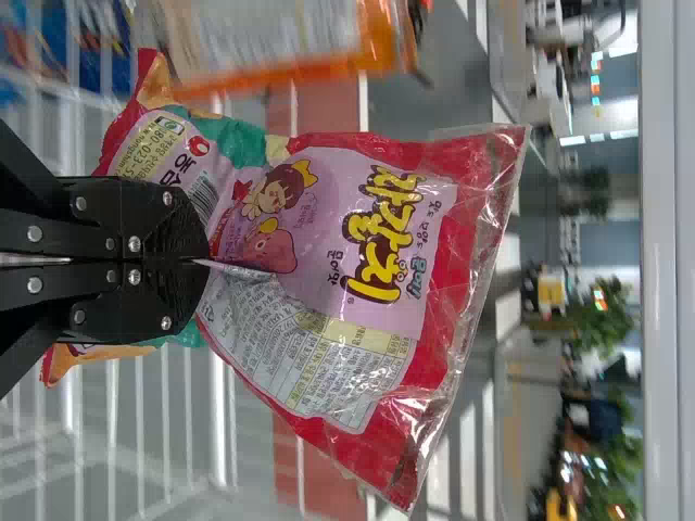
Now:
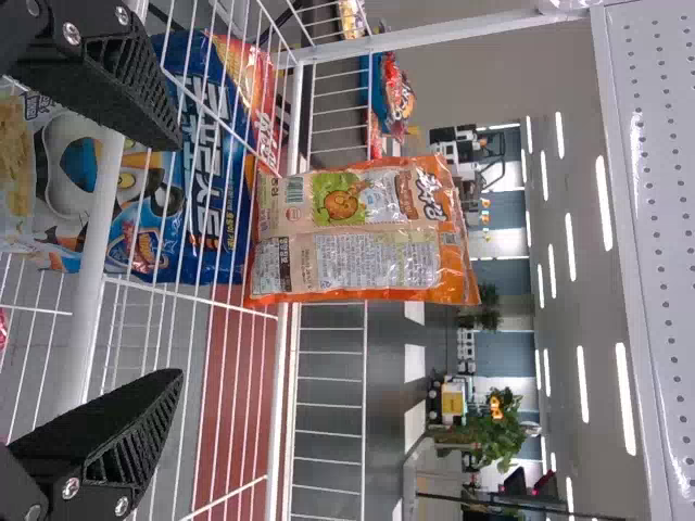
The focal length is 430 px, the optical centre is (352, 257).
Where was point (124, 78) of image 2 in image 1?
moved
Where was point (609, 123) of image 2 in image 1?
out of view
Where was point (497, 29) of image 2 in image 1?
out of view
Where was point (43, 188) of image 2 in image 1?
out of view
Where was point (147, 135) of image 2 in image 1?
moved
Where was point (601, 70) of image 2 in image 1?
out of view
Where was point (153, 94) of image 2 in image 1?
moved
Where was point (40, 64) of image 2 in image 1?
on the gripper
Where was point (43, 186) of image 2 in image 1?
out of view
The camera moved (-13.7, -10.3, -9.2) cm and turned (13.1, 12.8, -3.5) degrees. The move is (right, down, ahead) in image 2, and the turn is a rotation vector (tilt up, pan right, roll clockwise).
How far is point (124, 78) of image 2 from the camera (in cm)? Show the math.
In image 1: it moved, so can't triangulate
Depth by eye ≈ 12.1 cm
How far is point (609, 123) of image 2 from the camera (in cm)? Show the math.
In image 1: out of view, so can't triangulate
Depth by eye ≈ 41.8 cm
